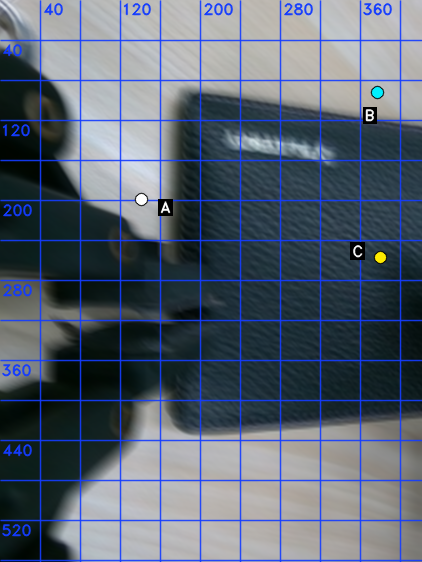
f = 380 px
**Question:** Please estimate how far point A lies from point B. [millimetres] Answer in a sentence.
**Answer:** The Euclidean distance from point A to point B measures 108 mm.

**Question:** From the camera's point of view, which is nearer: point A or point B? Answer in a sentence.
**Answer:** Looking at point A and point B, the camera sits closer to point A.

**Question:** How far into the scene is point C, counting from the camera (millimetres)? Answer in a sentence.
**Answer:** The z-distance from the camera to point C is 117 mm.

